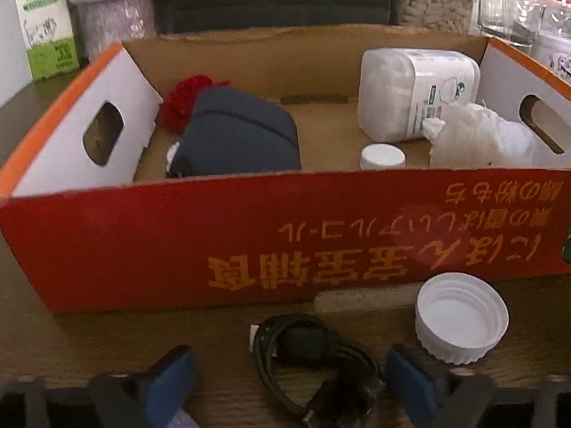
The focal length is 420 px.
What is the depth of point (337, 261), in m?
0.17
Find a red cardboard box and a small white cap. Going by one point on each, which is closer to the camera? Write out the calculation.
Red cardboard box: at (238, 238), depth ≈ 15.7 cm
Small white cap: at (383, 157), depth ≈ 26.2 cm
Depths: 15.7 < 26.2
Answer: red cardboard box
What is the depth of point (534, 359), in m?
0.16
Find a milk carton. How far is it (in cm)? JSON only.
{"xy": [43, 0], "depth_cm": 40.7}
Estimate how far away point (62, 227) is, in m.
0.14
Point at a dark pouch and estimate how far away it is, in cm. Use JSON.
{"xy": [238, 141], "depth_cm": 21.2}
